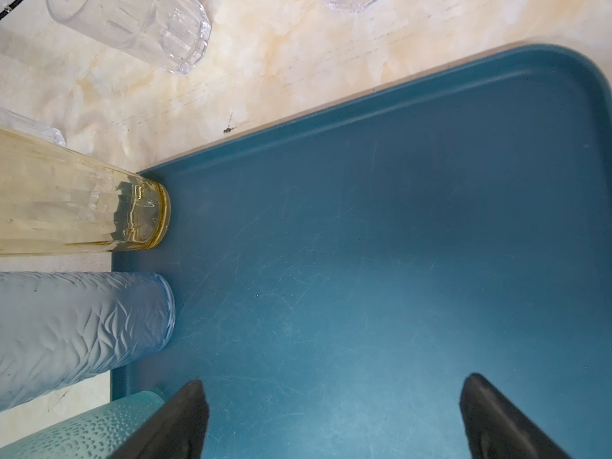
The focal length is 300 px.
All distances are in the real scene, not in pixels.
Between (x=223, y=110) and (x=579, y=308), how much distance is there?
283mm

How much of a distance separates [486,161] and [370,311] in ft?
0.355

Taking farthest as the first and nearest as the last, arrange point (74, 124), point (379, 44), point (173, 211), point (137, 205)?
point (74, 124)
point (173, 211)
point (137, 205)
point (379, 44)

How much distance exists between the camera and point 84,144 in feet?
1.262

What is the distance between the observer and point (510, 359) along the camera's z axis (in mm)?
148

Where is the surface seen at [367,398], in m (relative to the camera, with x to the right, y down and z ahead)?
(0.039, 0.098, 0.185)

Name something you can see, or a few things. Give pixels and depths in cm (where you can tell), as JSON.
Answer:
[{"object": "tray", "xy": [427, 245], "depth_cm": 17.3}, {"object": "blue frosted glass", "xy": [56, 329]}, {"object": "amber glass", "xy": [34, 199]}]

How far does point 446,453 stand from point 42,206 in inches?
11.17

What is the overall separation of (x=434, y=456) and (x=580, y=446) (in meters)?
0.070

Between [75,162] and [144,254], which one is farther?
[144,254]

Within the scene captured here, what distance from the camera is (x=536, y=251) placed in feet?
0.478

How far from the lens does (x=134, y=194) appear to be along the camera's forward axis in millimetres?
263

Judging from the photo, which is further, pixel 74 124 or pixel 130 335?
pixel 74 124

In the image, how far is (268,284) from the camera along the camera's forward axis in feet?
0.751

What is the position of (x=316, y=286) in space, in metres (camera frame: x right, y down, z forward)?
(0.008, 0.037, 0.209)

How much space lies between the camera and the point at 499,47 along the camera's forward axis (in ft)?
0.539

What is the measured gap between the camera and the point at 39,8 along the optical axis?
484 millimetres

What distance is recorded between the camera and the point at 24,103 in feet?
1.572
